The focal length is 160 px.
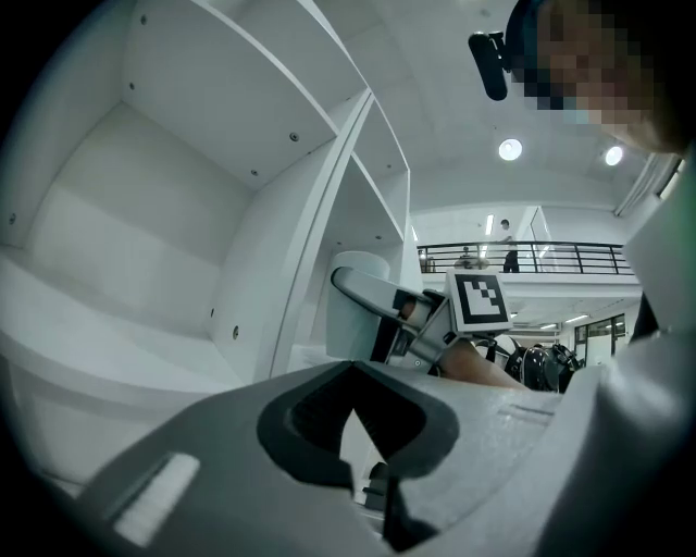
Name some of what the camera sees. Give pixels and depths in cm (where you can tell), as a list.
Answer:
- shelf [163,240]
- cup [353,310]: 17.7 cm

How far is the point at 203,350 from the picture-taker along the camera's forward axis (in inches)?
5.64

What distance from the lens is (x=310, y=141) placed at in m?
0.192

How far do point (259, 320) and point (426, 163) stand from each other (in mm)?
4798

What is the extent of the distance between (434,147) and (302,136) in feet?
14.681

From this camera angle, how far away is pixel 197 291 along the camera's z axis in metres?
0.231

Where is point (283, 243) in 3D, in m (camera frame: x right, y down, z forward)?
(-0.062, -0.034, 0.147)

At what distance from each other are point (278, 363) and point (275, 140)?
294mm

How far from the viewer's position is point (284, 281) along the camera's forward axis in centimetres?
13.3

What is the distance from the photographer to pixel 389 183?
500 millimetres

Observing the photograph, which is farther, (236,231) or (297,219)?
(236,231)

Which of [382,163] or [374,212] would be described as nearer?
[374,212]

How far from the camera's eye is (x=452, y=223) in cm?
416.7

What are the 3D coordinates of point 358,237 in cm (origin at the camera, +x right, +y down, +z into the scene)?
(2.4, -10.9, 42.5)

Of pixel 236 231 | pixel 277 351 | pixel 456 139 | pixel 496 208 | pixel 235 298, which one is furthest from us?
pixel 496 208

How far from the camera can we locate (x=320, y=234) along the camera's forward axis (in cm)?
16.5

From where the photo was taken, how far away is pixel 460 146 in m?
2.745

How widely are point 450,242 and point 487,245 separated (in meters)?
1.056
